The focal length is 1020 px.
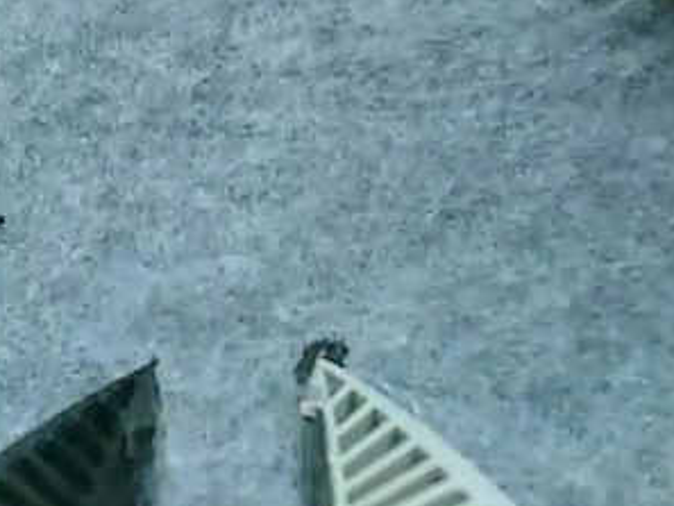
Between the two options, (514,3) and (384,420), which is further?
(514,3)

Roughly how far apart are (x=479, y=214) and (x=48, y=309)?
0.258ft

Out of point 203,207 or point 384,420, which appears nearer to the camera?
point 384,420

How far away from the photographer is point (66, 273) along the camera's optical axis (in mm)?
184

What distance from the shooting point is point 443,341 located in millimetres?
178

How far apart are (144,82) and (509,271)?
0.074m

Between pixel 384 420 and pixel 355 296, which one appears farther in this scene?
pixel 355 296

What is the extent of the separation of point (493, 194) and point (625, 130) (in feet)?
0.078

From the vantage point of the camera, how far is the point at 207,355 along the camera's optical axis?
180 mm

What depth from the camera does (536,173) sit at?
182mm

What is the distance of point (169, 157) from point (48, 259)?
0.096 ft

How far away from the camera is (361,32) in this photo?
0.188 metres

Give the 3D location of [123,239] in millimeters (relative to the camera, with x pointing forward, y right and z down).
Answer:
(184, -39, -2)

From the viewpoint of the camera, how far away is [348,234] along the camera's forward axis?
0.182m

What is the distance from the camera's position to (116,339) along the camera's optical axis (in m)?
0.181

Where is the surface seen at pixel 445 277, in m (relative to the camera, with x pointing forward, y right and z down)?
(0.180, 0.018, 0.004)

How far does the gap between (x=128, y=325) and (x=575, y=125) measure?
0.085 m

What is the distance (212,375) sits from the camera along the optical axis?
0.179 m

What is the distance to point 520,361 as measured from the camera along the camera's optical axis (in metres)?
0.177

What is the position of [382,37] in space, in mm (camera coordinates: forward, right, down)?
(188, 8, -39)

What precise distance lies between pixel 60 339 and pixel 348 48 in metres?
0.075
